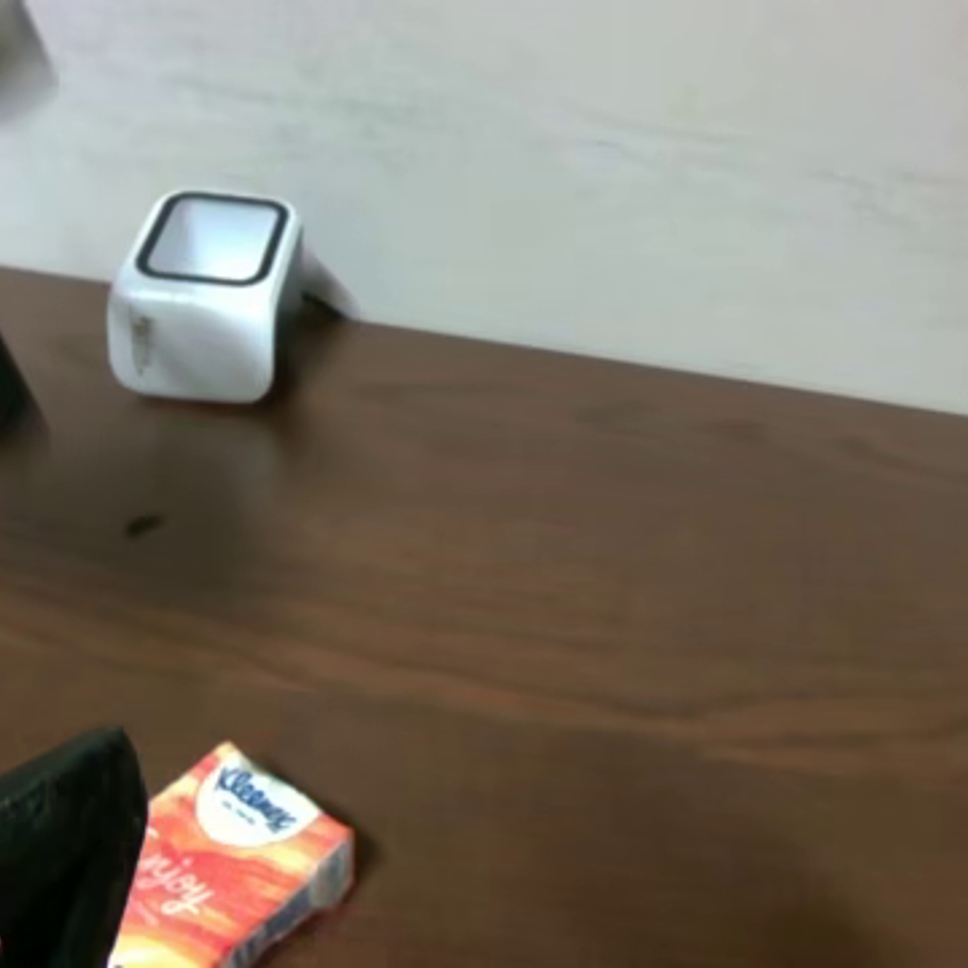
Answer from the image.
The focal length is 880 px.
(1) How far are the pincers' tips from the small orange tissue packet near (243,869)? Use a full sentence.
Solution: From the end effector fingertips to the small orange tissue packet near (243,869) it is 163 millimeters.
